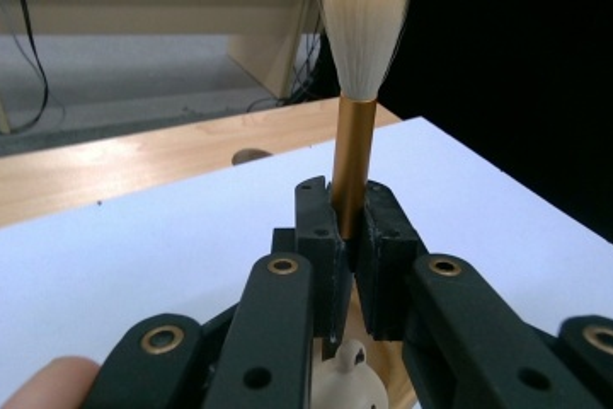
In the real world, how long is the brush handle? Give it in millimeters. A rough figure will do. About 35 millimeters.
